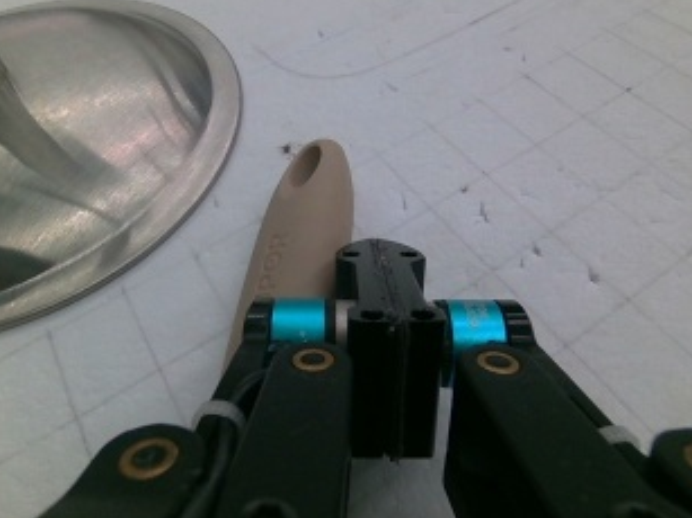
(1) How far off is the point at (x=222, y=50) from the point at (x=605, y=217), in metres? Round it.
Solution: 0.13 metres
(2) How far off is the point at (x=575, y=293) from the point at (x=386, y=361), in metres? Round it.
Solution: 0.07 metres
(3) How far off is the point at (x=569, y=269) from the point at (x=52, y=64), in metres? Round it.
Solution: 0.17 metres
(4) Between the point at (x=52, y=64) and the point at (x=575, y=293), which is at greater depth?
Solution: the point at (x=52, y=64)
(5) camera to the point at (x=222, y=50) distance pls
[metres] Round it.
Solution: 0.17 metres
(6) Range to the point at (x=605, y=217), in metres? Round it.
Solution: 0.13 metres
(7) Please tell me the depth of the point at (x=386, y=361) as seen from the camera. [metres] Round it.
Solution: 0.07 metres
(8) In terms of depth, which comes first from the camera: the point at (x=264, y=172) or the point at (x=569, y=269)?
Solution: the point at (x=569, y=269)
